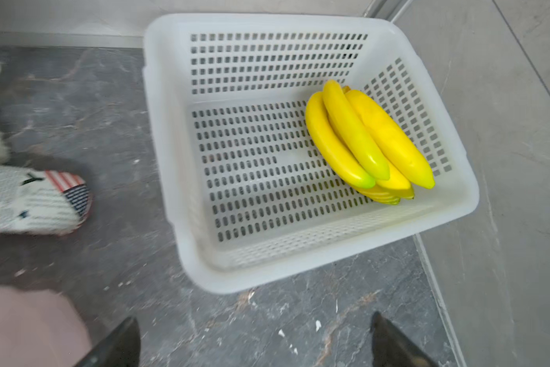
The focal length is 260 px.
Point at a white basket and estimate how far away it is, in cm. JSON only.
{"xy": [175, 187], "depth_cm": 21.9}
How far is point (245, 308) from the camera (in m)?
0.299
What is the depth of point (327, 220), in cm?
35.5
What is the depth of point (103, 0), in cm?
33.6
